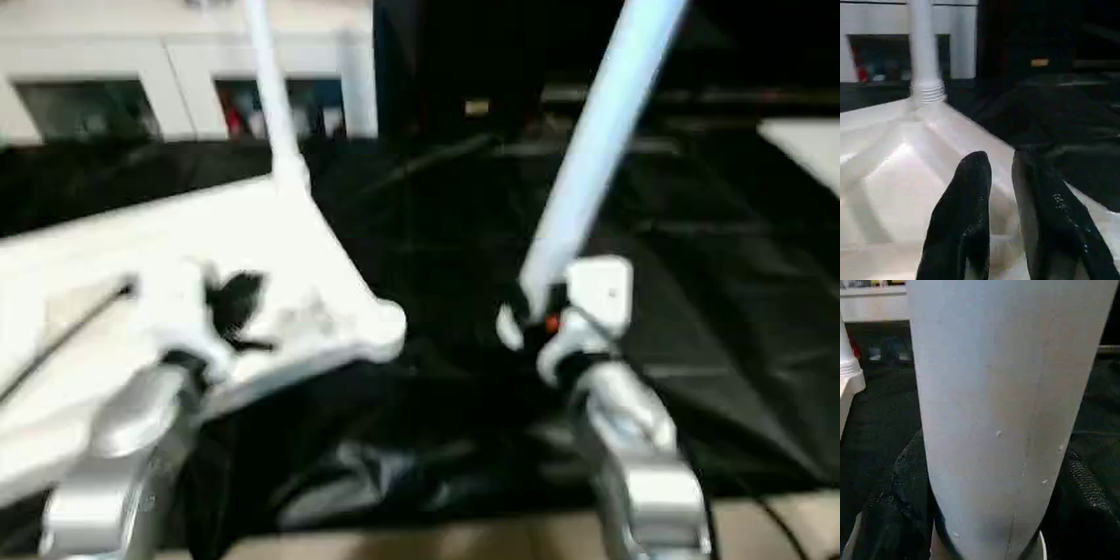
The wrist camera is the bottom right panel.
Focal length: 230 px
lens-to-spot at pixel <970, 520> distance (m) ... 0.07
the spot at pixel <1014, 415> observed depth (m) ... 0.05
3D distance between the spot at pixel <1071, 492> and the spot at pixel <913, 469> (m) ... 0.05
